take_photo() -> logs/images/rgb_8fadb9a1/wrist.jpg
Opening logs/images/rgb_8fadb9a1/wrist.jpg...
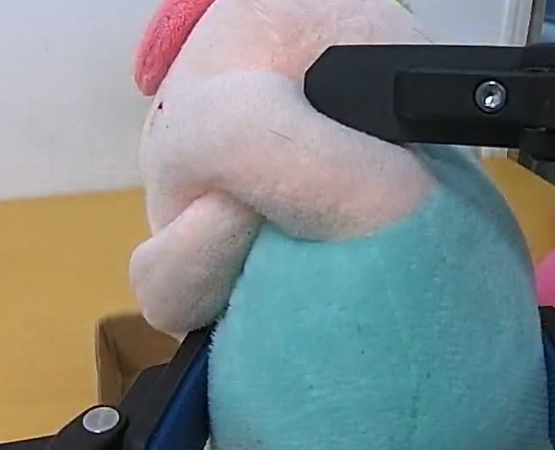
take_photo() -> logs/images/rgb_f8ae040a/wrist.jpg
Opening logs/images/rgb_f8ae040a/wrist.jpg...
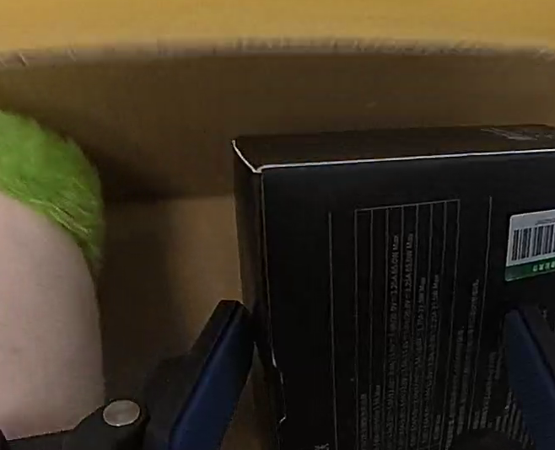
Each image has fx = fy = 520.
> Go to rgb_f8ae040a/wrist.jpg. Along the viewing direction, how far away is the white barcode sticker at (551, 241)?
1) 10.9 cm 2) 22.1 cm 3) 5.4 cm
1
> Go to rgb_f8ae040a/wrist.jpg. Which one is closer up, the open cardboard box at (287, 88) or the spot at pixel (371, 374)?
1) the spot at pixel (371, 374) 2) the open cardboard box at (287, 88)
1
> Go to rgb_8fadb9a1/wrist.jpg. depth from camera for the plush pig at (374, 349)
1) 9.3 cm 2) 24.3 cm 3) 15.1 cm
1
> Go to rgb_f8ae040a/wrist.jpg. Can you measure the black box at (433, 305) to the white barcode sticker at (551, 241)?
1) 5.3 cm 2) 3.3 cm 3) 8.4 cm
2
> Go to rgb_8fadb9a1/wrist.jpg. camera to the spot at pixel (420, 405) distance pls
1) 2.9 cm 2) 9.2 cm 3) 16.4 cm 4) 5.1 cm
2
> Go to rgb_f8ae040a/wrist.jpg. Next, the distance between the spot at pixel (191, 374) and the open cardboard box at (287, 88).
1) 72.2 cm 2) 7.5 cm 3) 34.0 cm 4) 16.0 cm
2
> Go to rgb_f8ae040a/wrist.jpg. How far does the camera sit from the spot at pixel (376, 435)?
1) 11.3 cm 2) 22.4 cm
1
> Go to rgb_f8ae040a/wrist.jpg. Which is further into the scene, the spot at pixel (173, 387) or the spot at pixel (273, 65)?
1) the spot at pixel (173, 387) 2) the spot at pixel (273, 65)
2
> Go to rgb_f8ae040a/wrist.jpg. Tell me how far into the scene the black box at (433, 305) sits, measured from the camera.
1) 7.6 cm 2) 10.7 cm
2
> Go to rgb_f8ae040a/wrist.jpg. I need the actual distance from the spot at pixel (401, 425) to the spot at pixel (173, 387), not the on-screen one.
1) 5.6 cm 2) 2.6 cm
1
